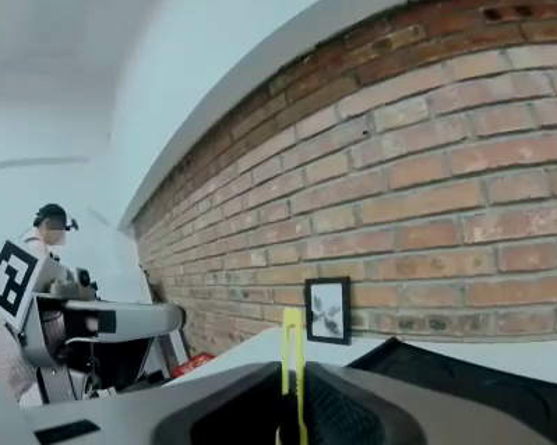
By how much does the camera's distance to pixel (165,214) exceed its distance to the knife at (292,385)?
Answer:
106.1 cm
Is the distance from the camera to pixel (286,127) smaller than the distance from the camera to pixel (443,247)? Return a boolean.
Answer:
False
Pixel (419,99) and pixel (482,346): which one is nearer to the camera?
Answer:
Pixel (482,346)
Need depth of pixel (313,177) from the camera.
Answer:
49.7 cm
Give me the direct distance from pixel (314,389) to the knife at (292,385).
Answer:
1.4 cm
